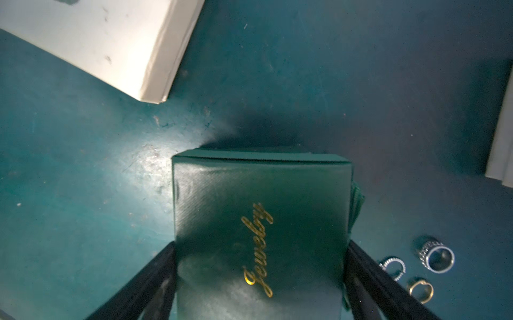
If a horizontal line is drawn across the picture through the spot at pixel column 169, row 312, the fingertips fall above it.
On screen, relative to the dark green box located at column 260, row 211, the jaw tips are lower.
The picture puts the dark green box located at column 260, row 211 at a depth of 8 cm.
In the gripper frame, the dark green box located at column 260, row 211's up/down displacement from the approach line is 3 cm up.
